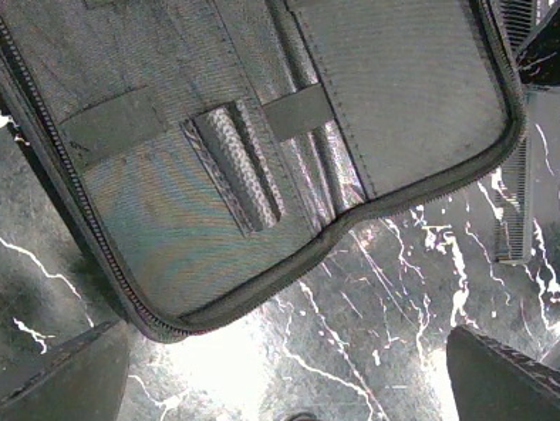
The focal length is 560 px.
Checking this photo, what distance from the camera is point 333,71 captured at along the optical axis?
25.6cm

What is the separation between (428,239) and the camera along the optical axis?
0.978 feet

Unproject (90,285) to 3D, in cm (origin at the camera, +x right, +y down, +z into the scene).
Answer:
(-7.6, 3.0, 22.2)

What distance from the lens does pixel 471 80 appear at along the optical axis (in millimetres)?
265

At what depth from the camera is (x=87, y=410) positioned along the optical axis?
11.7 cm

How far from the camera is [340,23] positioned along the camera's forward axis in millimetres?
253

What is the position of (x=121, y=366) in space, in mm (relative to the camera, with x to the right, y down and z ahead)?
(-41, 41, 142)

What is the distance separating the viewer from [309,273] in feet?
0.873

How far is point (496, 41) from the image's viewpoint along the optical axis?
0.849 ft

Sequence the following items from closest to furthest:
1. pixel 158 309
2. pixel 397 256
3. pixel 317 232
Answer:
pixel 158 309 → pixel 317 232 → pixel 397 256

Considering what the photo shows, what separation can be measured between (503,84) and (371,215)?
87 millimetres

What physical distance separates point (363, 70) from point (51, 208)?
0.481 feet

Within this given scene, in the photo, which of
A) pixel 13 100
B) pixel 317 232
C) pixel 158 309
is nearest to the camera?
pixel 13 100

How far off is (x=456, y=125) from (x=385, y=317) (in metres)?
0.102

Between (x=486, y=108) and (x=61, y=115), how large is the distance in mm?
188

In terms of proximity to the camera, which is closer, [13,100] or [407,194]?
[13,100]

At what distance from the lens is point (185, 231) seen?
22.4cm

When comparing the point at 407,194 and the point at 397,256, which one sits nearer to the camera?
the point at 407,194

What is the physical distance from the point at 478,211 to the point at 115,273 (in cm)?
20.7

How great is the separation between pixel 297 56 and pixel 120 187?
98 millimetres

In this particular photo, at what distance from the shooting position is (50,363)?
0.356 feet

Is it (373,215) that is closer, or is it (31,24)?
(31,24)

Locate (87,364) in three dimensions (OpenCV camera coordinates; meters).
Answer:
(-0.042, 0.033, 0.118)
